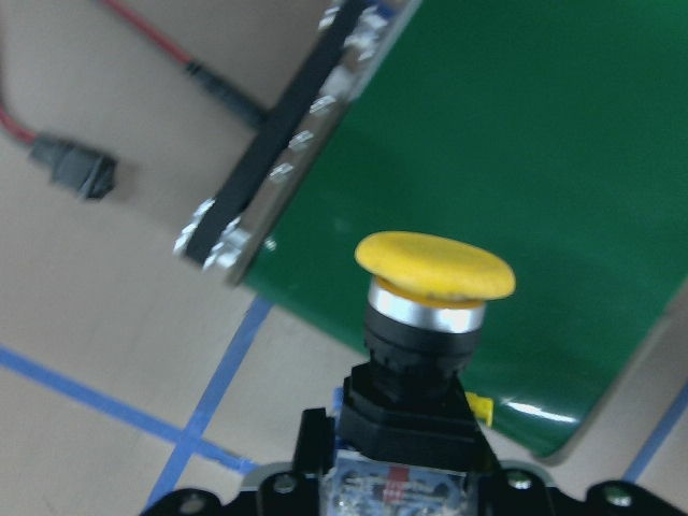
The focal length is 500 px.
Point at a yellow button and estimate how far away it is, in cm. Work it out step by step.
Position in the image: (431, 268)
Opposite edges: (356, 250), (514, 287)
Size in pixels = √((514 - 356)² + (287 - 250)²) = 162 px
Actual size ≈ 4.4 cm
Distance = focal length · actual size / size in pixels = 500 · 4.4 / 162 = 13.6 cm
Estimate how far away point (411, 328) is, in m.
0.124
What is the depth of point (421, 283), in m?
0.126
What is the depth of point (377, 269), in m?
0.133
